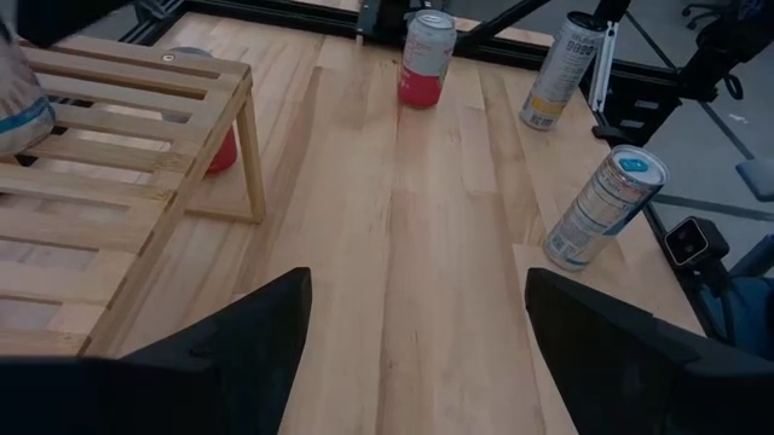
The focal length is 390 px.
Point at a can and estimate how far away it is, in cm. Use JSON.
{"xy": [630, 177], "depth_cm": 33.4}
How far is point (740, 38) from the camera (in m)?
0.681
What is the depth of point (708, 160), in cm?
239.1
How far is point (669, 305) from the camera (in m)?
0.422
